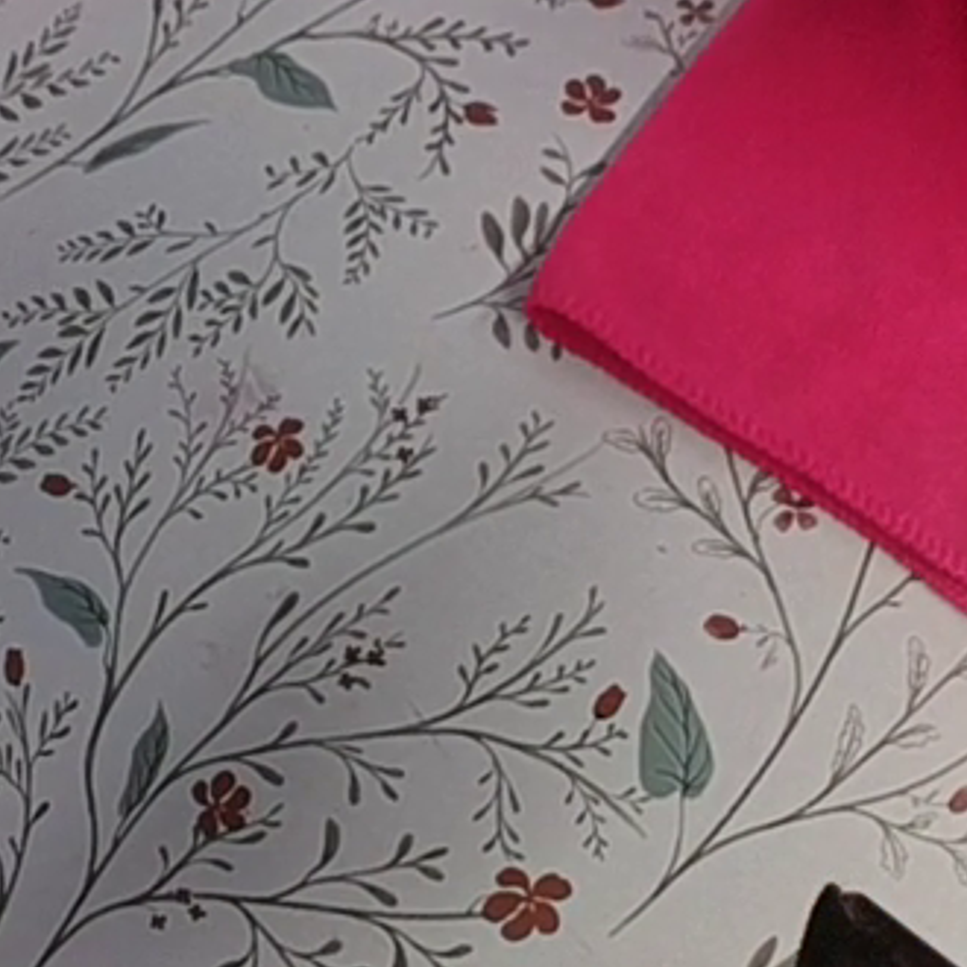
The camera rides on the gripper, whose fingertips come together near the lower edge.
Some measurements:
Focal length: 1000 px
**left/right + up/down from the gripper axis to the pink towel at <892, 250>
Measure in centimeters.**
It's 12.7 centimeters to the right and 3.7 centimeters up.

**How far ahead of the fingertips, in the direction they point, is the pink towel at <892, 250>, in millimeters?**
It's 164 millimeters.

